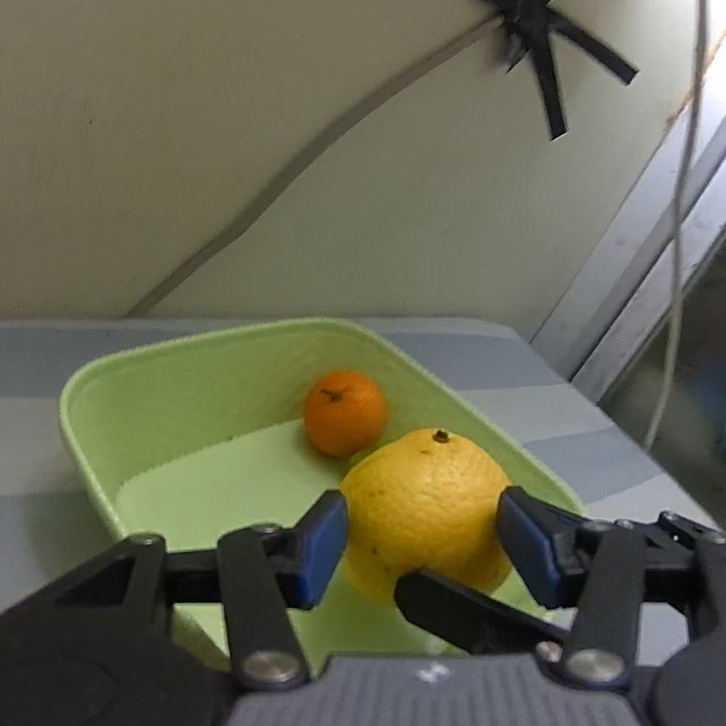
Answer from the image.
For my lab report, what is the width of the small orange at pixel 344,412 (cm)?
Somewhere near 4.0 cm.
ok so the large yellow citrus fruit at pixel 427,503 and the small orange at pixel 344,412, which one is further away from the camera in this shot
It would be the small orange.
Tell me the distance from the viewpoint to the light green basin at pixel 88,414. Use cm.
Estimated at 16.6 cm.
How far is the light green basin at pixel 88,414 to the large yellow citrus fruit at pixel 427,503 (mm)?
About 123 mm.
